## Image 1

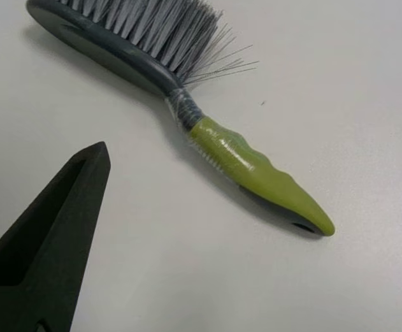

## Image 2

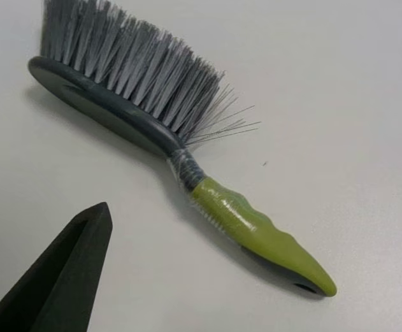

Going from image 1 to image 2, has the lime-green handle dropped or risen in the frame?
dropped
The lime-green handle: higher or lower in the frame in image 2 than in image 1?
lower
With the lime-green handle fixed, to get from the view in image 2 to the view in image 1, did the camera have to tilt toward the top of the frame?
no
